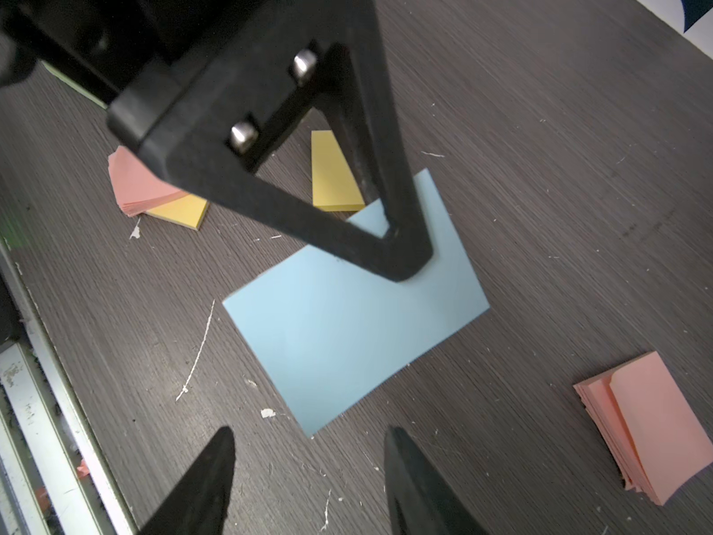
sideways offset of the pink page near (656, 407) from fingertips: right: 10 inches
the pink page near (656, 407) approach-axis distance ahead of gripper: 4 inches
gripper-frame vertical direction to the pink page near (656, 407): down
